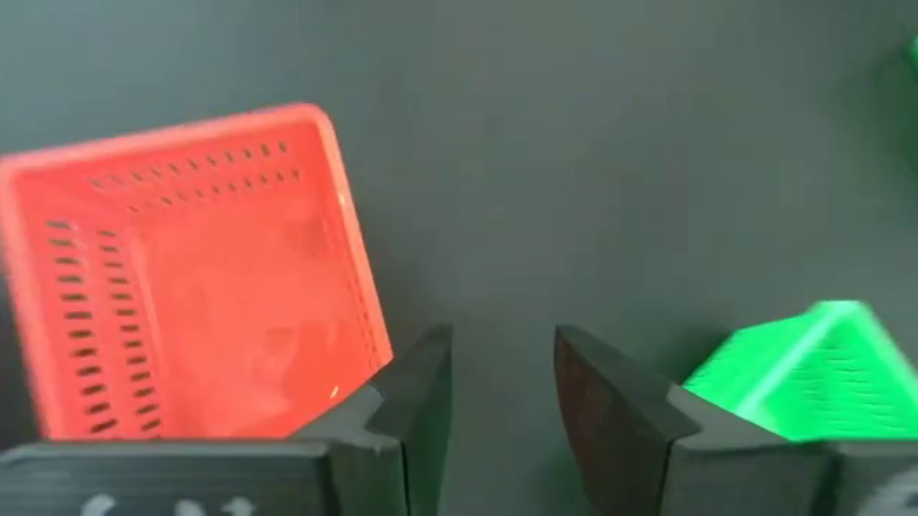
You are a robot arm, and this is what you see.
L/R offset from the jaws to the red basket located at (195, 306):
137 mm to the left.
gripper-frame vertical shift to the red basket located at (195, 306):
39 mm down.
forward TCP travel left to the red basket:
101 mm.
